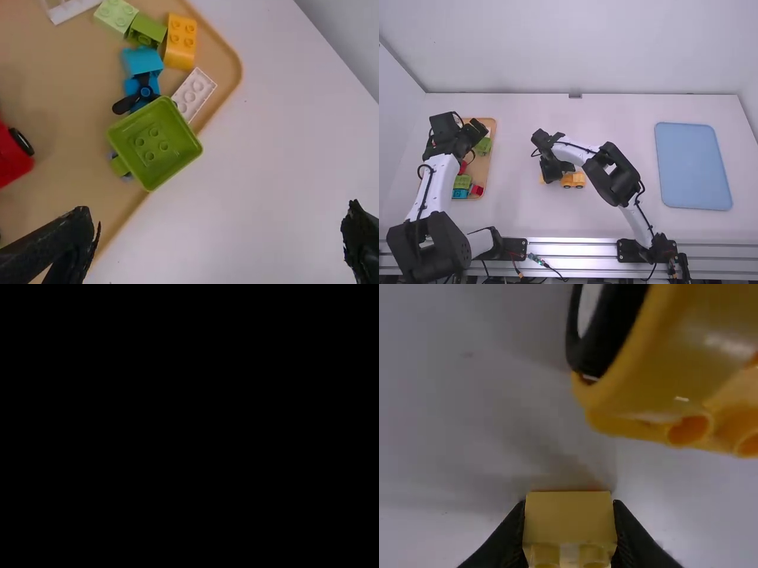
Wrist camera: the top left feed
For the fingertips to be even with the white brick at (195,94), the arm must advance 201 millimetres.
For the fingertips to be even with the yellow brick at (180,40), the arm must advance 220 millimetres.
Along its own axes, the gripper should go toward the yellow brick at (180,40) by 38 millimetres to the left and 37 millimetres up.
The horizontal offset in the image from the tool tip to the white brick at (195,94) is 23 millimetres to the left.
